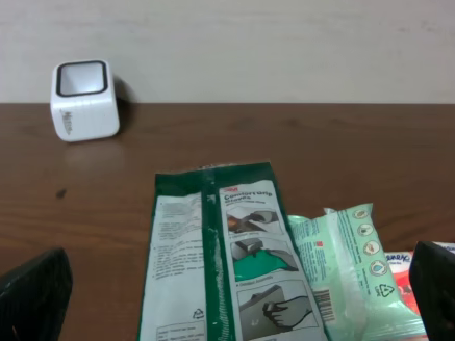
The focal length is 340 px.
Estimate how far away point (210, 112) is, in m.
0.58
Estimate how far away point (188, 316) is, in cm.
24.4
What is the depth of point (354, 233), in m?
0.28
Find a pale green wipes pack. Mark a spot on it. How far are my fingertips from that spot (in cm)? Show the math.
Where the fingertips would meet: pixel (233, 276), depth ≈ 9.5 cm
Pale green wipes pack: pixel (365, 313), depth ≈ 22.6 cm
Forward = object depth - fingertip depth = 22.6 - 9.5 = 13.1 cm
Right of the fingertips ≈ 8.9 cm
Down from the fingertips ≈ 7.4 cm
Total distance = sqrt(forward^2 + right^2 + down^2) = sqrt(13.1^2 + 8.9^2 + 7.4^2) = 17.5 cm
